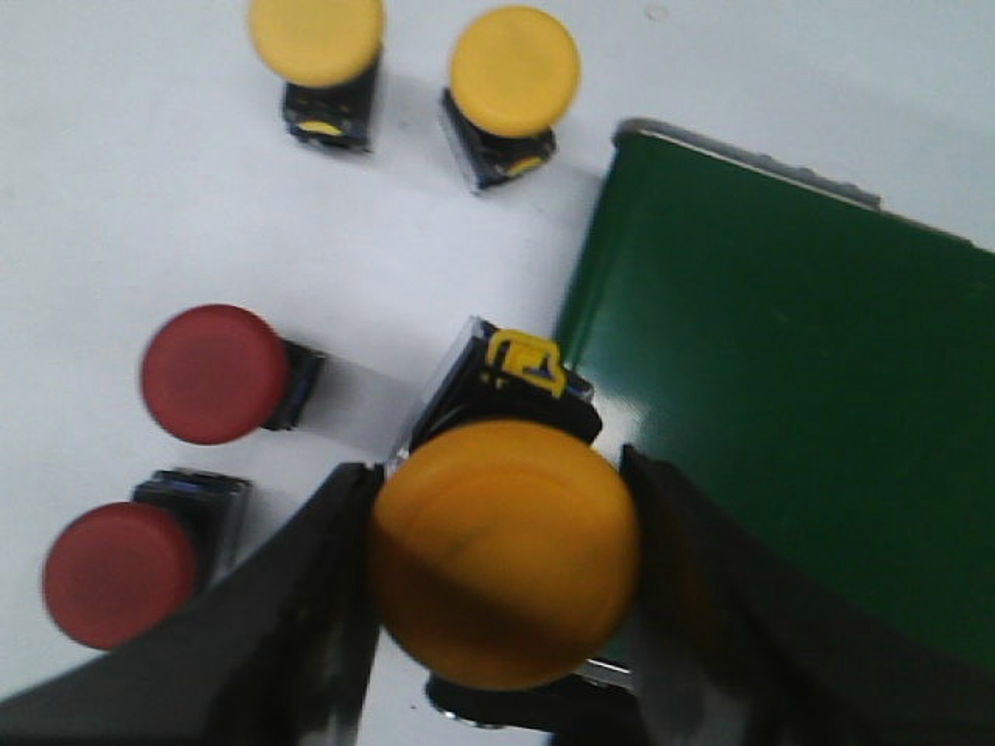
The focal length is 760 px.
How wide is the red button @ (215, 369), so I know how far to open the claw, in m? -> approximately 0.037 m
